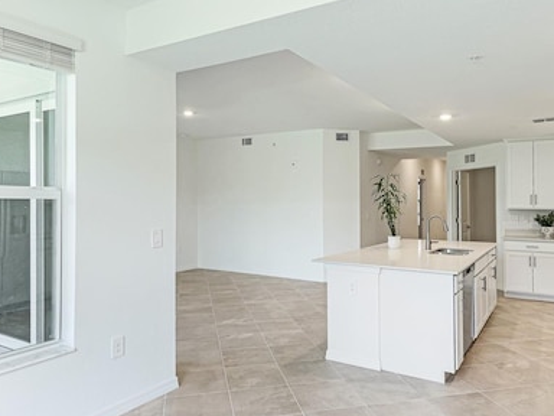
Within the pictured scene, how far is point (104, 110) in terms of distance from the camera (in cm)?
273

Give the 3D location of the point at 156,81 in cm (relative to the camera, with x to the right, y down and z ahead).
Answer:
(-83, -88, 305)

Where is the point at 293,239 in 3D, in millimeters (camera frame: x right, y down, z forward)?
(300, 531, 7443)

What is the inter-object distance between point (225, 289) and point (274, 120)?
2.69m

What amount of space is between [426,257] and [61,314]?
9.29 ft

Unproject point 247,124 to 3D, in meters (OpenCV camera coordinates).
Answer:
(-0.46, -1.33, 6.94)

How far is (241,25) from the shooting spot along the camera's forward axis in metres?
2.30

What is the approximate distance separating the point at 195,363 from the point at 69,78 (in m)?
2.40

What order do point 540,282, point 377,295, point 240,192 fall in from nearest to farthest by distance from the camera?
point 377,295, point 540,282, point 240,192

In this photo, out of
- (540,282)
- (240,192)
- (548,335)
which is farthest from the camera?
(240,192)

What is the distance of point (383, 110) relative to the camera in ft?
18.5

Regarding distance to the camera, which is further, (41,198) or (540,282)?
(540,282)

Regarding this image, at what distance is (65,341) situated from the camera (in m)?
2.60

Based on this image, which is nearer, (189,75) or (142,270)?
(142,270)

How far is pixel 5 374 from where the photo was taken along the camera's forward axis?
7.52ft

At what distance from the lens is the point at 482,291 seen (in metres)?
4.12

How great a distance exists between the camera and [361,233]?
7389 mm

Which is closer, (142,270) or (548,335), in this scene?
(142,270)

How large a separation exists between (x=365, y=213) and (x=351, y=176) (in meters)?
0.72

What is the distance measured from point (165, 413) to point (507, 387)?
7.86ft

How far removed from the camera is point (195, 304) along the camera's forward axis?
586 cm

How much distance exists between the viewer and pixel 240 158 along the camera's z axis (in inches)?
317

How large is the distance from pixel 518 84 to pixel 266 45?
2.17 metres
